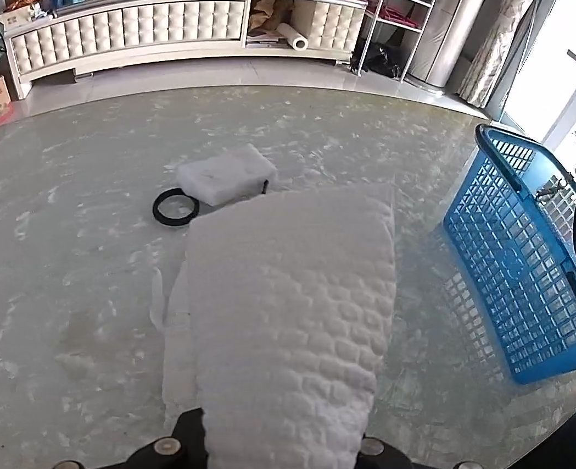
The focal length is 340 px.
(1) Tell which is farther away: the white foam block at (226, 175) or the basket at (531, 267).
Solution: The more distant is the white foam block.
(2) Estimate depth: point (116, 69).
Solution: Roughly 1287 millimeters from the viewpoint.
(3) What's the depth to the white quilted cloth at (294, 343)?
Solution: Looks like 75 millimeters.
(4) Give the depth of point (437, 286) relative to the camera.
Solution: Looks like 312 millimeters.
(5) Distance of point (300, 246) from the lens?
Solution: The camera is 89 millimeters from point (300, 246).
(6) Order the marble table at (42, 256) and the cabinet at (151, 31) by distance to the camera: which is closest?
Solution: The marble table is nearer.
(7) Point (279, 467) vs point (413, 90): is the first one farther from the camera? Return a boolean.
Solution: false
(8) Estimate the distance from the camera to point (482, 157).
Solution: It's 282 millimeters away.
